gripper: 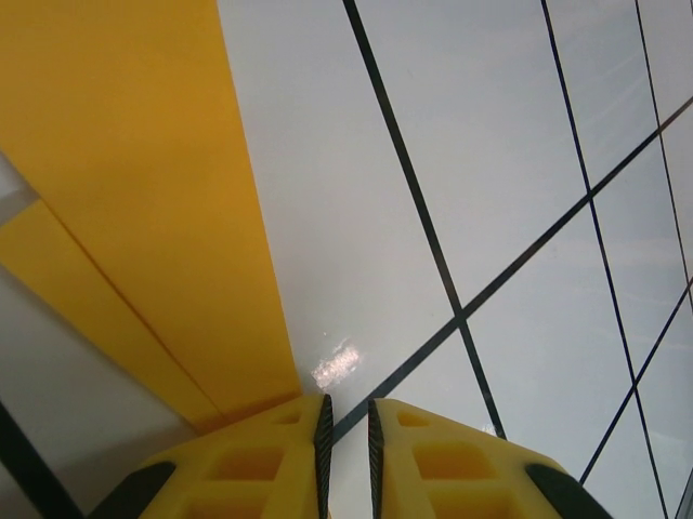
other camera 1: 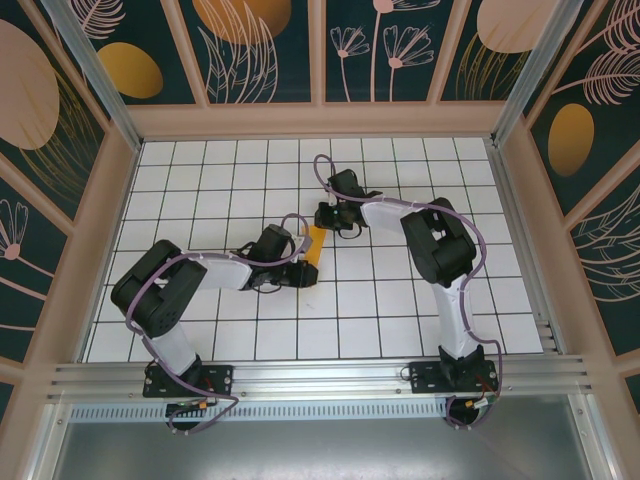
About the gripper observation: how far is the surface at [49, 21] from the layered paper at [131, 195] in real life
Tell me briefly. About 0.029m apart.
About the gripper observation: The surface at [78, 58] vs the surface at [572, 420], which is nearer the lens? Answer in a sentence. The nearer one is the surface at [78, 58].
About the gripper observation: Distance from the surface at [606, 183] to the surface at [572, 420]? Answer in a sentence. My estimate is 0.106m.
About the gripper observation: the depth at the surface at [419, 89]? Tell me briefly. About 0.119m from the camera.
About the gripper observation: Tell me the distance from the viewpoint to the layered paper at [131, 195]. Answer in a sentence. I'd estimate 0.074m.
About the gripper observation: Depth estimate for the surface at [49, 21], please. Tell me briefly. Roughly 0.066m from the viewpoint.
